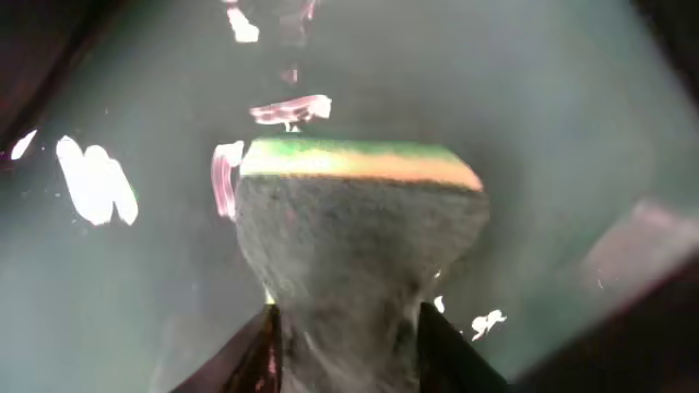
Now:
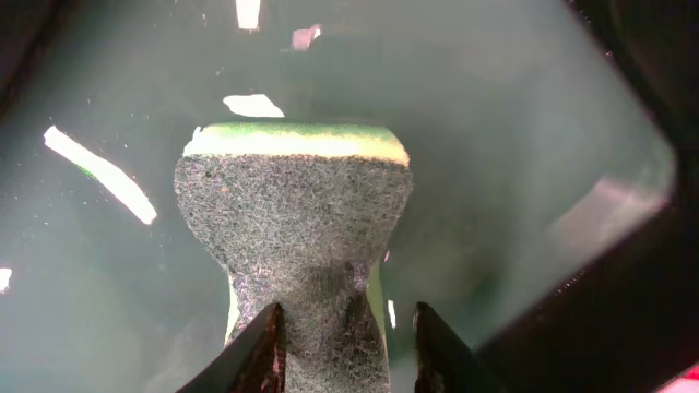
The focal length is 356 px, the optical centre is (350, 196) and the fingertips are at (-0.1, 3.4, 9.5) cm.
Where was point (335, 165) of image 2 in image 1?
[412, 191]
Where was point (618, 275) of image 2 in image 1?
[671, 309]
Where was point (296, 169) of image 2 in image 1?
[371, 195]
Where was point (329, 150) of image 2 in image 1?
[399, 172]
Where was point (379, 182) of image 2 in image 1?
[457, 210]
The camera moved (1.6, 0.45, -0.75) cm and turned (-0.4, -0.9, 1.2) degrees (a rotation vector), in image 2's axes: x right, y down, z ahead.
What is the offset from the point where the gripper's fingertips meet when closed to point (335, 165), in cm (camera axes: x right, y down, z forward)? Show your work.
Same point in image 1: (412, 191)
Lens distortion: small
Without the rotation = (412, 191) rotated by (0.4, 0.9, -1.2) degrees = (418, 187)
Disparity in x = 418 − 335 = 83 px
Pixels from centre = 418 − 350 = 68 px
Depth = (focal length × move right − pixels from centre × move ahead) ÷ disparity = (356 × 1.6 − 68 × (-0.75)) ÷ 83 = (569.6 − (-51)) ÷ 83 = 620.6 ÷ 83 = 7.5 cm
Right of the camera = (x − centre x) × depth ÷ focal length = (335 − 350) × 7.5 ÷ 356 = -0.3 cm
Down from the camera = (y − centre y) × depth ÷ focal length = (165 − 196) × 7.5 ÷ 356 = -0.7 cm
Offset = (right, down, depth) − fingertips = (-0.3, -0.7, 7.5) − (-0.1, 3.4, 9.5) = (-0.2, -4.1, -2.0) cm
Between the fingers? no
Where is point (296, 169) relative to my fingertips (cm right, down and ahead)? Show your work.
Same point in image 1: (371, 195)
Lens distortion: small
Without the rotation = (371, 195) rotated by (0.4, 0.9, -1.2) degrees = (377, 192)
Disparity in x = 377 − 296 = 81 px
Pixels from centre = 377 − 350 = 27 px
Depth = (focal length × move right − pixels from centre × move ahead) ÷ disparity = (356 × 1.6 − 27 × (-0.75)) ÷ 81 = (569.6 − (-20.25)) ÷ 81 = 589.85 ÷ 81 = 7.3 cm
Right of the camera = (x − centre x) × depth ÷ focal length = (296 − 350) × 7.3 ÷ 356 = -1.1 cm
Down from the camera = (y − centre y) × depth ÷ focal length = (169 − 196) × 7.3 ÷ 356 = -0.6 cm
Offset = (right, down, depth) − fingertips = (-1.1, -0.6, 7.3) − (-0.1, 3.4, 9.5) = (-1.0, -4.0, -2.2) cm
Between the fingers? no
